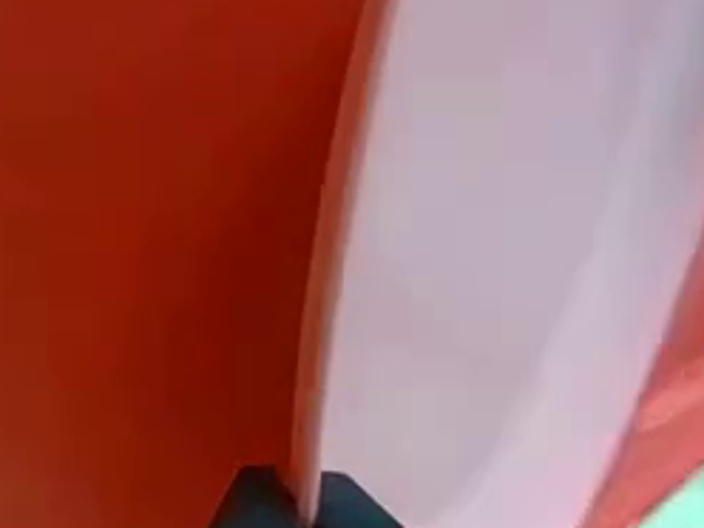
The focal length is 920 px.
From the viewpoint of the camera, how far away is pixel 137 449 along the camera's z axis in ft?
0.591

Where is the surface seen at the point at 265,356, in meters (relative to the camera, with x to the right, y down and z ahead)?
(-0.019, 0.020, 0.201)

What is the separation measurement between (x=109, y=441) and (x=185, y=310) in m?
0.030

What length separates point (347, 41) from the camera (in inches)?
7.90

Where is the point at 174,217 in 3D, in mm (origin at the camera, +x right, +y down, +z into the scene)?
(-34, -9, 176)

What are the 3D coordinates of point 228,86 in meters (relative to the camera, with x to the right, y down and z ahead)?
(-0.024, -0.034, 0.179)

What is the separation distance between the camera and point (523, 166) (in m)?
0.169

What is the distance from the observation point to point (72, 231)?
0.523 feet

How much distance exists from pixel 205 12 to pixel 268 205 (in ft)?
0.135

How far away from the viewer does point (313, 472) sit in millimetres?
96

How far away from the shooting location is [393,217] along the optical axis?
0.452 ft

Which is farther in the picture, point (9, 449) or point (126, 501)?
point (126, 501)

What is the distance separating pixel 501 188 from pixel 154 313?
6.8 cm

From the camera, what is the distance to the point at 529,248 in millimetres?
177

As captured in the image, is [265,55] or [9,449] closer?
[9,449]

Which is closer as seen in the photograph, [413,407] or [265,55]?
[413,407]

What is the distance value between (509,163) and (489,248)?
0.015 m

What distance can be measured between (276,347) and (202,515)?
4.1cm

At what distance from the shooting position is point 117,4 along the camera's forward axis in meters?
0.158

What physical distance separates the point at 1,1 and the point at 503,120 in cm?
8.3

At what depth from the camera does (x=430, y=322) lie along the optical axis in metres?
0.152
